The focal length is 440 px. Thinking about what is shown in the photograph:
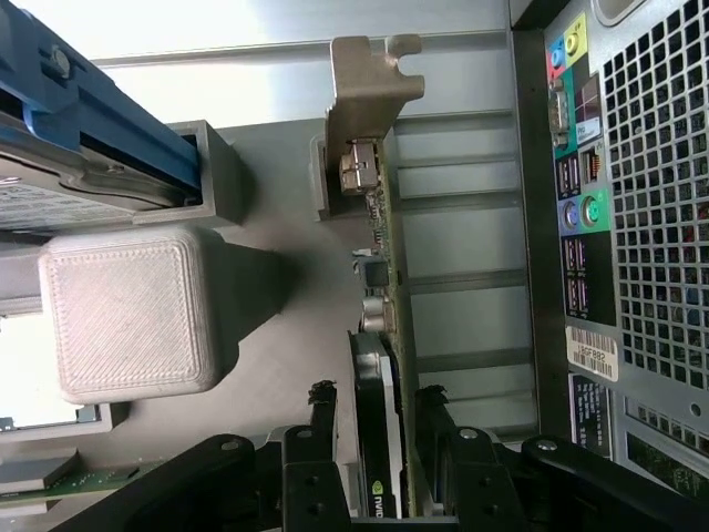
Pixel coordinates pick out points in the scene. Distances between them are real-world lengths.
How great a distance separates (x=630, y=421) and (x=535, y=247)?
0.09 metres

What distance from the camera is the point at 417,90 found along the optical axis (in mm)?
91

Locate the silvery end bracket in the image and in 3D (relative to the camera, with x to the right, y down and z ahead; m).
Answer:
[372,84], at (0.004, -0.038, 0.089)

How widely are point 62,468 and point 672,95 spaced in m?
0.28

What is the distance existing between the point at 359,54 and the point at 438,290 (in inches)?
5.68

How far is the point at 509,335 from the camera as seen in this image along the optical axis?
0.22 metres

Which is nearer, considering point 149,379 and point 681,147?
point 149,379

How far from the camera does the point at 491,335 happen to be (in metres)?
0.22

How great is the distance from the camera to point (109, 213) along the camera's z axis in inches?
6.67

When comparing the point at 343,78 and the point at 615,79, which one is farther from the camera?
the point at 615,79

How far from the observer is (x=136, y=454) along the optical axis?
0.686ft

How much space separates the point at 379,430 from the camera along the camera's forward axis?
13.6 centimetres

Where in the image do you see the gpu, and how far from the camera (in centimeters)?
(377,377), 13.7 centimeters

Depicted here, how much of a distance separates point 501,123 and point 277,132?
4.29 inches

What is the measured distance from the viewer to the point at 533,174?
0.650ft

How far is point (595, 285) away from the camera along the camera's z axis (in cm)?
17.5

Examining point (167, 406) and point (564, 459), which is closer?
point (564, 459)

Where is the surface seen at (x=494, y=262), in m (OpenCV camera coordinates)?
(0.070, -0.005, 0.215)

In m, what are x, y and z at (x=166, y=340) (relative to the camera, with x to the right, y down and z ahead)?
(-0.030, 0.011, 0.069)
